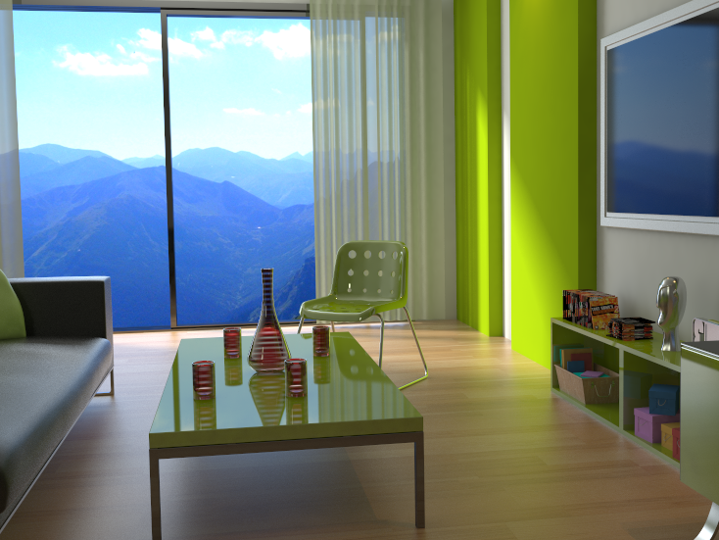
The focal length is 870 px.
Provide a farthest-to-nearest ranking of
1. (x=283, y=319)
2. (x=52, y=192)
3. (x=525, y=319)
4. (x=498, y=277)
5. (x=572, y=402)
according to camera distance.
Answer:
(x=283, y=319) > (x=52, y=192) > (x=498, y=277) > (x=525, y=319) > (x=572, y=402)

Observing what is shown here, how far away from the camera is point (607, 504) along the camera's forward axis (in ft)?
9.28

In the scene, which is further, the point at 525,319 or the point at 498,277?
the point at 498,277

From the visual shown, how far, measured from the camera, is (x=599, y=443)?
3505mm

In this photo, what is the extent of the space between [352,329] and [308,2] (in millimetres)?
2523

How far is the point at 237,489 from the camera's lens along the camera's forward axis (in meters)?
3.06

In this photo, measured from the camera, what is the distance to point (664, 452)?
10.8 feet

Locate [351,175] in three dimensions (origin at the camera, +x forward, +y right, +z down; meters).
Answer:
(6.66, -0.06, -0.72)

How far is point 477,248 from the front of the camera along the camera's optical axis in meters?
6.35

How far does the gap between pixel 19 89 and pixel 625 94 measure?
9.89 metres

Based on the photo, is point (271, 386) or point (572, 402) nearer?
point (271, 386)

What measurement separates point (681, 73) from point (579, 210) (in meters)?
1.08

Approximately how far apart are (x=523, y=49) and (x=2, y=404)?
365 centimetres

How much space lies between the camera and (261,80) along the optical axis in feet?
41.6

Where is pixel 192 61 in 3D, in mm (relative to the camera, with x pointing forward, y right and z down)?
(12538, -2406, -3010)

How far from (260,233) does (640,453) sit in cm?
994

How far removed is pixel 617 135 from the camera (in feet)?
13.6

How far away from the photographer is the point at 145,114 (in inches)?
490

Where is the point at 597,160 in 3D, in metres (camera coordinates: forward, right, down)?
(4.46, 1.23, -0.57)

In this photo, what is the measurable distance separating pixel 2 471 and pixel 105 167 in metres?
10.6

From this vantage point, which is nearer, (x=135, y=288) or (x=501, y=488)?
(x=501, y=488)

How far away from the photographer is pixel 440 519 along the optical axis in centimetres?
273

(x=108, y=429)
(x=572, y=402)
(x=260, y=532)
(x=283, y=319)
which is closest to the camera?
(x=260, y=532)
